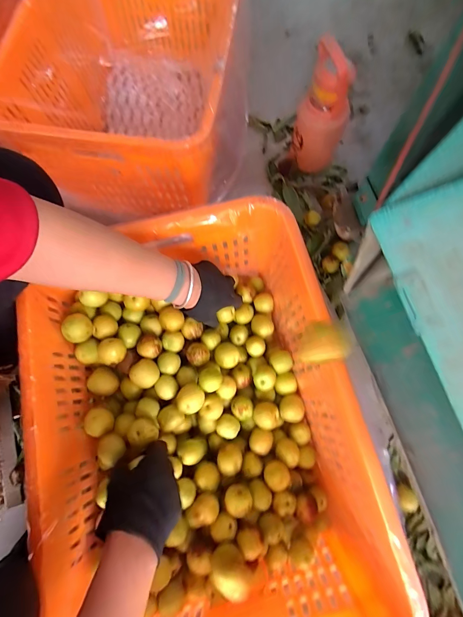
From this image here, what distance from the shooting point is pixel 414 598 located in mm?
290

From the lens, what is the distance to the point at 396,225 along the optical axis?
0.204 m

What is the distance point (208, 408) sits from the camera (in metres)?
0.464

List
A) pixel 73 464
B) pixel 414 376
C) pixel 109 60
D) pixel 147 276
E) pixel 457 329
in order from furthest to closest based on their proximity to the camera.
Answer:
1. pixel 109 60
2. pixel 73 464
3. pixel 147 276
4. pixel 414 376
5. pixel 457 329

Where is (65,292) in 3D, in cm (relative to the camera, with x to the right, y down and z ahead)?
(-25.2, -2.4, 46.1)

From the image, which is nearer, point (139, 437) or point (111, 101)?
point (139, 437)

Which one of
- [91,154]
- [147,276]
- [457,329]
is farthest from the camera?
[91,154]

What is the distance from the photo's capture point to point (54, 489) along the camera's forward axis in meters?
0.348

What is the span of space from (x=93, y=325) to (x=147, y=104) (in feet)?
1.953

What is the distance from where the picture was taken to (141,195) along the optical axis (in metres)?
0.612

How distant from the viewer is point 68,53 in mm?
587

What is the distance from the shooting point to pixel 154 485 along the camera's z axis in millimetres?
340

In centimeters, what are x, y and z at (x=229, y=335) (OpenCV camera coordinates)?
(-0.3, 4.7, 52.7)

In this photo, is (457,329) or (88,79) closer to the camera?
(457,329)

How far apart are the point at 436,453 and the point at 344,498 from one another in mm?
231

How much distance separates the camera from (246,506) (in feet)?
1.351

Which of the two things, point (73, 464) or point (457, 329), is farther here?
point (73, 464)

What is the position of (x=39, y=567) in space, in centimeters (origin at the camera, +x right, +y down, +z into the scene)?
(-19.3, 26.1, 30.5)

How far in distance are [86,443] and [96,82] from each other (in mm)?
720

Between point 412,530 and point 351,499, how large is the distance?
0.235 metres

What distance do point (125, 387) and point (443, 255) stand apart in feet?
1.423

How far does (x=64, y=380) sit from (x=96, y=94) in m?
0.636

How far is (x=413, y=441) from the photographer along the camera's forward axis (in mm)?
242
